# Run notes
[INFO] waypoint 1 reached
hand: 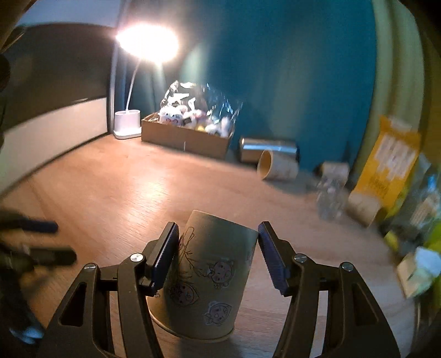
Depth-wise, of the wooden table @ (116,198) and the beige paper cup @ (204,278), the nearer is the beige paper cup.
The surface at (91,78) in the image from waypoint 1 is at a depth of thirty-two centimetres.
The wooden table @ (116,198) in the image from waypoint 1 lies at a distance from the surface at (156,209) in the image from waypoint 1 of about eight centimetres.
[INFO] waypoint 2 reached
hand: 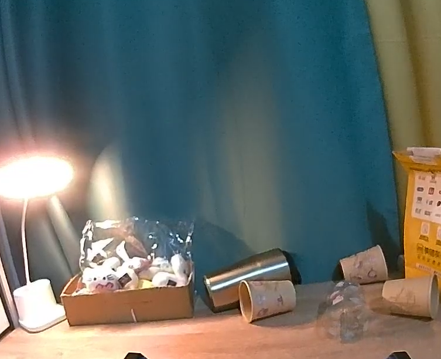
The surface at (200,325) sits fifty-nine centimetres from the camera.
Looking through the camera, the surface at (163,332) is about fifty-eight centimetres away.
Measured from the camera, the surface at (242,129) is seventy centimetres away.
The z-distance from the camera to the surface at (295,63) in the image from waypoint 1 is thirty-six centimetres.
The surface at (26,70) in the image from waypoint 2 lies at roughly sixty-six centimetres from the camera.
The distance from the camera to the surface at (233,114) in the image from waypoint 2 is sixty-nine centimetres.
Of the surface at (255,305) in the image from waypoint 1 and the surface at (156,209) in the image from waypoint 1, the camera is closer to the surface at (255,305) in the image from waypoint 1.
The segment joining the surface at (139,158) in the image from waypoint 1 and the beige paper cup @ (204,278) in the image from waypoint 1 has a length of thirty-six centimetres.
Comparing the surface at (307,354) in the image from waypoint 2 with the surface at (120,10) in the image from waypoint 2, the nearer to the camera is the surface at (307,354) in the image from waypoint 2.
